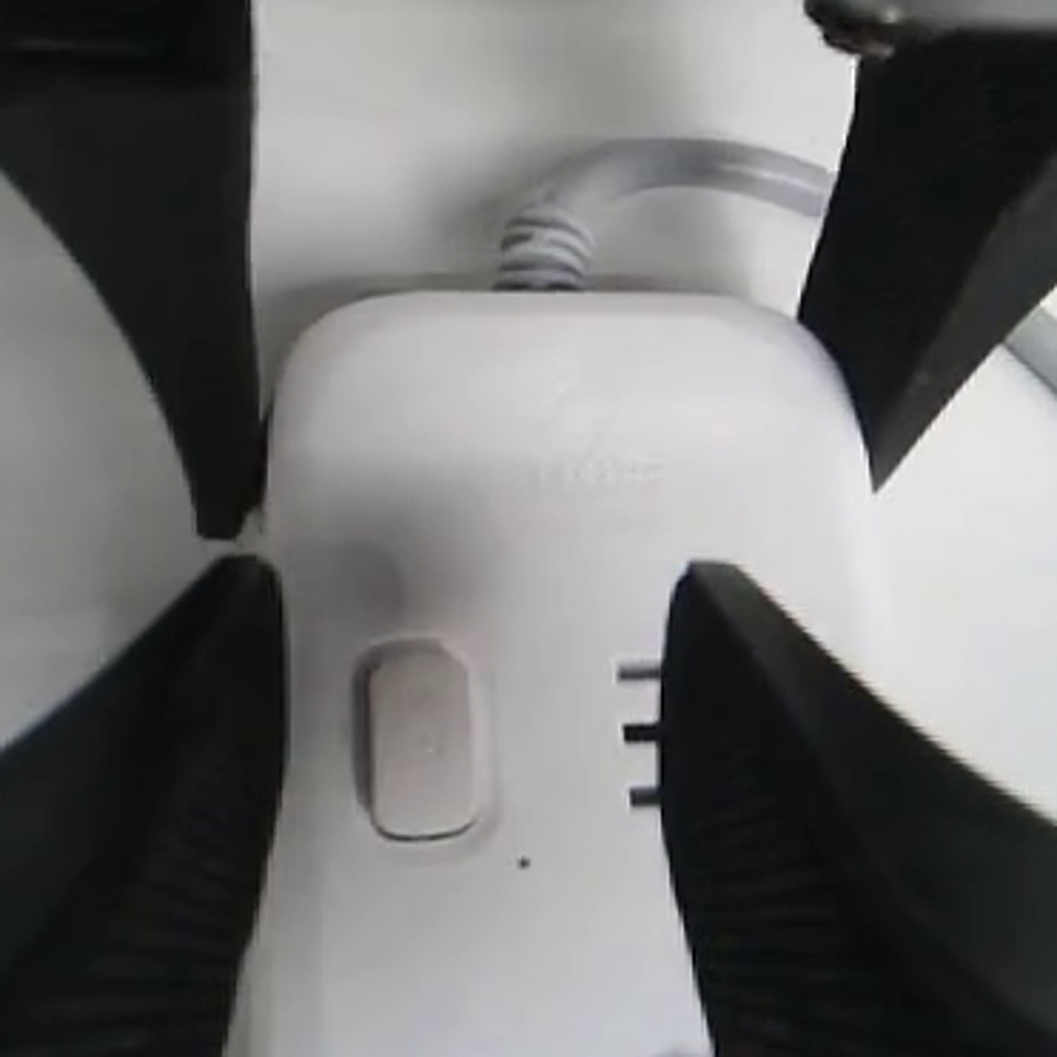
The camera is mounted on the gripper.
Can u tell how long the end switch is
1.9 centimeters

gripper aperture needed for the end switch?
1.2 centimeters

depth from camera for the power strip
15.7 centimeters

